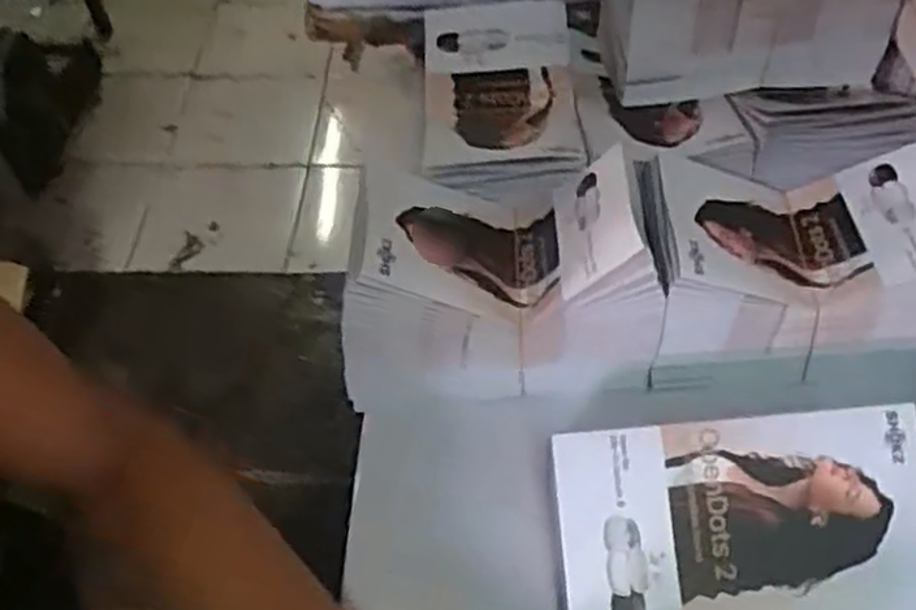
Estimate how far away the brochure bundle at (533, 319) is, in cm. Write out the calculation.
Opposite edges: (345, 293), (663, 293)
Actual size ≈ 18.3 cm
Size in the image = 663 − 345 = 318 px
Focal length ≈ 870 px
Distance from the camera = focal length × actual size / size in the image = 870 × 18.3 / 318 = 50.1 cm
